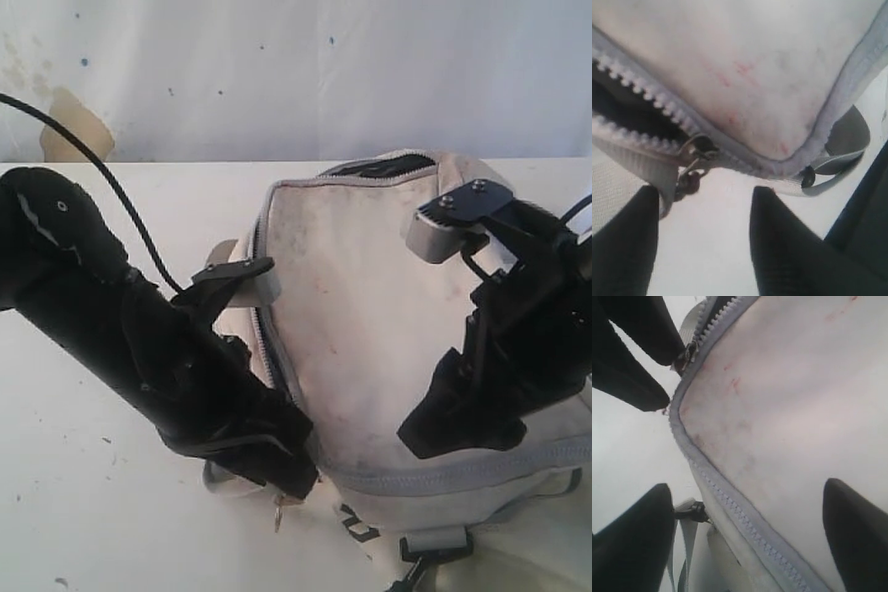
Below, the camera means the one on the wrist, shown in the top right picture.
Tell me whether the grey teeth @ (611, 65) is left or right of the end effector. Left.
